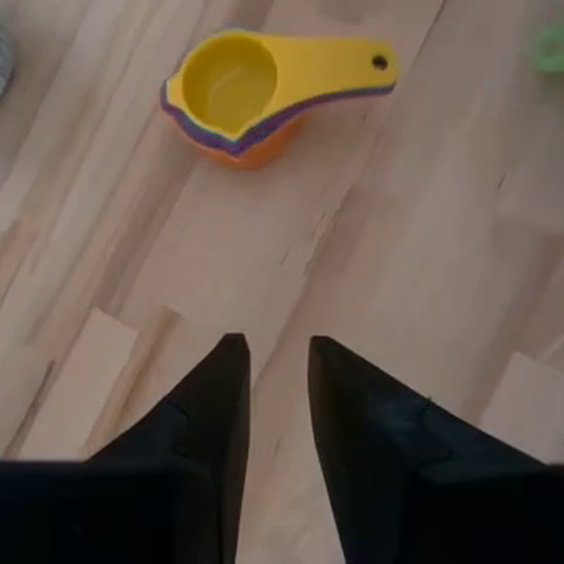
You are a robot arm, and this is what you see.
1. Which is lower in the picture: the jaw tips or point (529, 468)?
point (529, 468)
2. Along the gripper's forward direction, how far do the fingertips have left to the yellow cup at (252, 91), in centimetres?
26.6
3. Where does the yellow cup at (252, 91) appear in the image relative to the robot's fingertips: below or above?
above
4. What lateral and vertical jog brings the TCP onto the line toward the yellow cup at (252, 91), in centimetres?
left by 0.2 / up by 4.9
